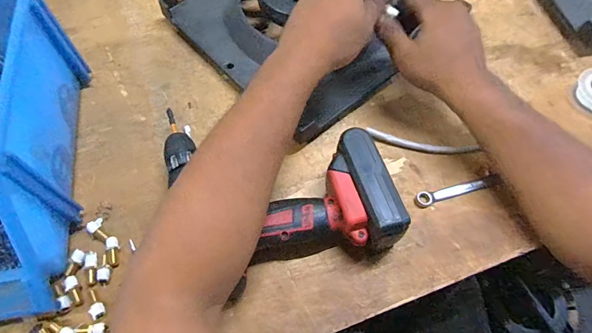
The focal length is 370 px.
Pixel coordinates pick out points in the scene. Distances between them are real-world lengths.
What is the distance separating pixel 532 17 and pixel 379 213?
426mm

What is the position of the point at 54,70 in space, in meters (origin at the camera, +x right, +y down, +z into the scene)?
(-0.265, -0.105, 0.391)

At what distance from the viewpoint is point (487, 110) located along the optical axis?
1.207ft

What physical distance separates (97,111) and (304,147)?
0.872ft

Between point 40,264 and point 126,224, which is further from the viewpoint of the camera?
point 126,224

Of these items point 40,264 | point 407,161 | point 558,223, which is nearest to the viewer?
point 40,264

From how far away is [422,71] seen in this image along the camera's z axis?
388mm

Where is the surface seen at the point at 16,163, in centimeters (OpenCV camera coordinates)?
(-23.2, -0.2, 29.0)

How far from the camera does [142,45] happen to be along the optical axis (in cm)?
51.4

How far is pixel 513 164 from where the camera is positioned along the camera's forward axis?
36.4cm

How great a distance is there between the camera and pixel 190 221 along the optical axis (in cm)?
25.0

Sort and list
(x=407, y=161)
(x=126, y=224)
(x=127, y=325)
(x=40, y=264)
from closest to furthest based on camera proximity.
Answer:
(x=127, y=325)
(x=40, y=264)
(x=126, y=224)
(x=407, y=161)

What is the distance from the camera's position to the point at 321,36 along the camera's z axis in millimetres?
337

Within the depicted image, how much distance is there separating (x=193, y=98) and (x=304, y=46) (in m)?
0.196

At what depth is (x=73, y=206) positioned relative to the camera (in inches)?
14.43

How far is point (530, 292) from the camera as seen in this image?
0.753m

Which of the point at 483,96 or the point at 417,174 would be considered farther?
the point at 417,174

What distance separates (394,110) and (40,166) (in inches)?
15.26

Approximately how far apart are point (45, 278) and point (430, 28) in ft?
1.399

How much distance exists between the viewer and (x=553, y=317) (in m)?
0.726

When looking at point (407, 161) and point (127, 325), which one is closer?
point (127, 325)

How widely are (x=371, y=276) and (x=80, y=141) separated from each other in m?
0.368

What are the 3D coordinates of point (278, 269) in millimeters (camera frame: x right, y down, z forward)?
(-18, 104, 361)
